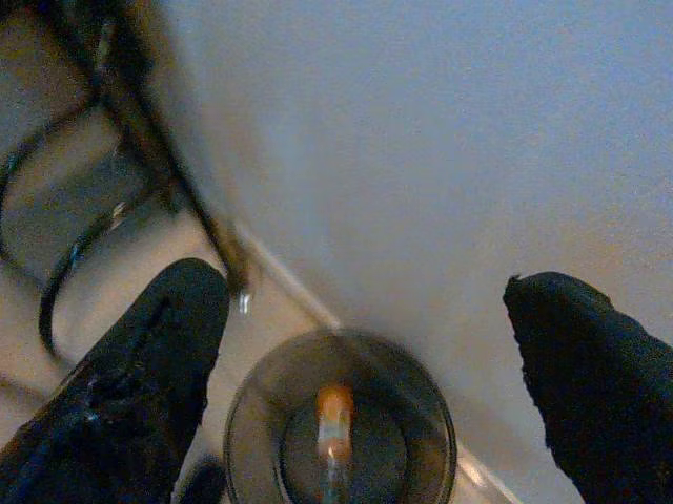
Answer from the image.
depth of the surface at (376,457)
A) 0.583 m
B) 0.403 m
A
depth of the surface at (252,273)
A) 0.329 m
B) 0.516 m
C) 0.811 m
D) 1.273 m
C
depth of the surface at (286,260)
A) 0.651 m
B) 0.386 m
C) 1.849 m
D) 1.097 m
A
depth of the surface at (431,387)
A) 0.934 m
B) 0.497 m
B
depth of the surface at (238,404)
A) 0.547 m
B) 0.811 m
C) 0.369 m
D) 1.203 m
A
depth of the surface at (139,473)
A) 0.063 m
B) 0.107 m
A
